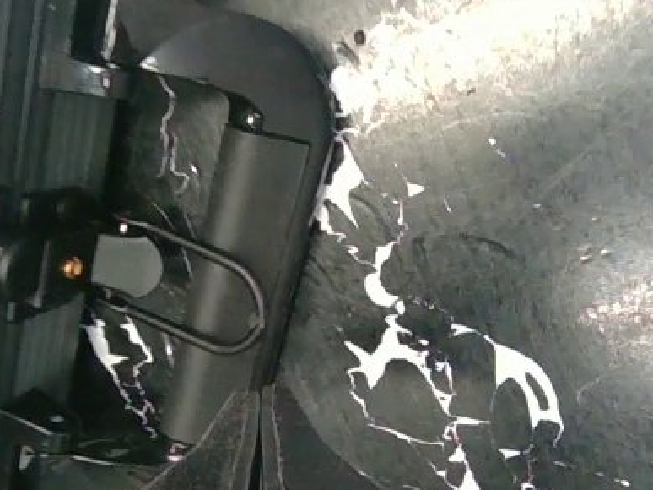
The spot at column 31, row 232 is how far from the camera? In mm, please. 164 millimeters
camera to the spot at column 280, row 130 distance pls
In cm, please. 18.0 centimeters
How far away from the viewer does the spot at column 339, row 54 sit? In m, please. 0.191 meters
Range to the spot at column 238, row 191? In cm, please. 18.4 centimeters
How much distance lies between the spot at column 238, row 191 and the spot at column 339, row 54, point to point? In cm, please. 4.4 centimeters
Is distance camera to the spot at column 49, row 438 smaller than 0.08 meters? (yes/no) no
